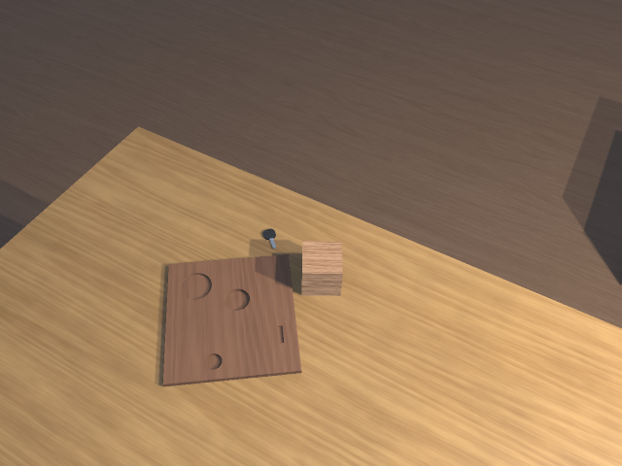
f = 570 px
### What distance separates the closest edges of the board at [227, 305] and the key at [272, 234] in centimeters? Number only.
1.8

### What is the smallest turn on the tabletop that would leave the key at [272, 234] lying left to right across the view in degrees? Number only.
72

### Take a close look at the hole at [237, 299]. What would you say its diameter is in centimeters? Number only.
3.8

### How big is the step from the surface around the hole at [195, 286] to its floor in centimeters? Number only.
0.5

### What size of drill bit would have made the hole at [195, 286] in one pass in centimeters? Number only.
4.8

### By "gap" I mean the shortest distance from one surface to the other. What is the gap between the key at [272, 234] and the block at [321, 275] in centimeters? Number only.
5.3

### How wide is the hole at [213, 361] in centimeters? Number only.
2.4

